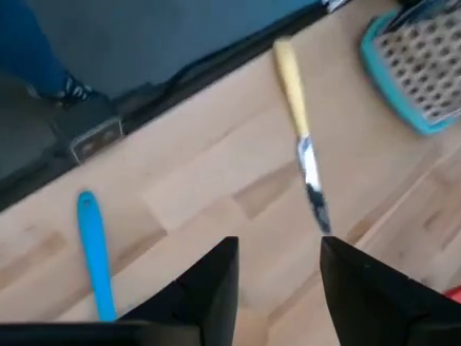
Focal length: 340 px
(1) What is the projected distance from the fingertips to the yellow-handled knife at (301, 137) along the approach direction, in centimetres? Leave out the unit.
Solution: 26.6
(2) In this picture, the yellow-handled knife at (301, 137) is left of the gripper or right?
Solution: right
